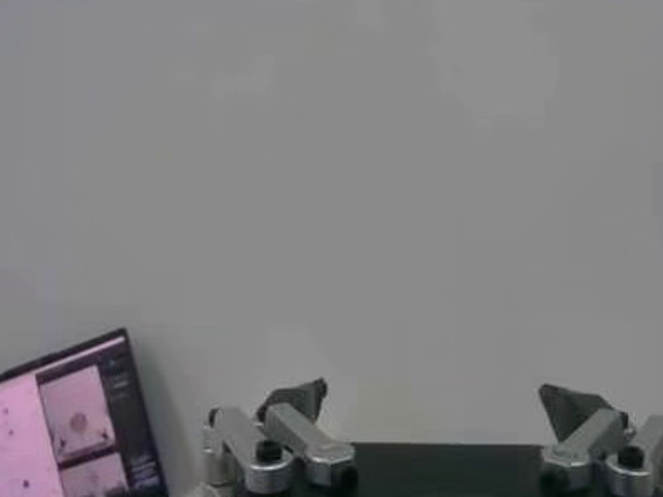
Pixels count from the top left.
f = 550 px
Is the surface at <468, 0> in front of the surface at <202, 421>, as seen from the camera?
yes

Is the surface at <622, 25> in front of the surface at <336, 249>, as seen from the camera?
yes

I want to know how far the surface at <647, 39> is from the surface at <336, 249>.
18.3 inches

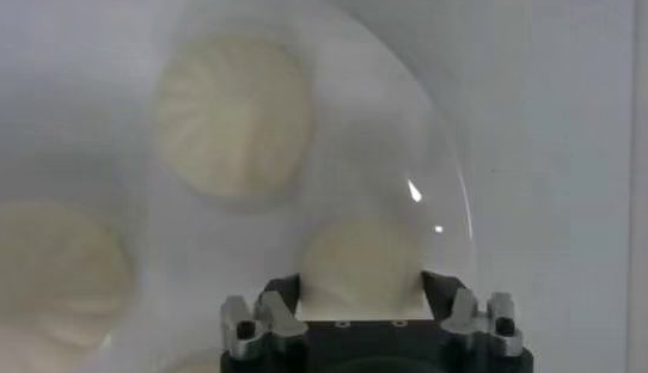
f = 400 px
Is the surface at <292, 245> in front of the surface at <29, 211>, as seen from the camera?
no

Is the surface at <91, 309> in front of the surface at <397, 219>, as seen from the camera?
yes

I want to know how far the surface at <433, 123> is from the surface at <397, 219>.
2.5 inches

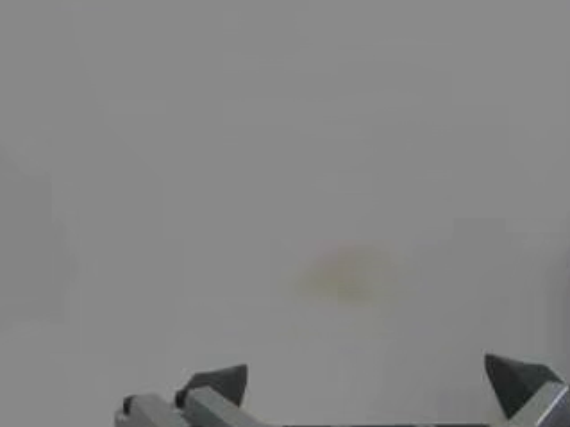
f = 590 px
I want to know how far the surface at <479, 29> is from the surface at <31, 15>.
20.3 inches

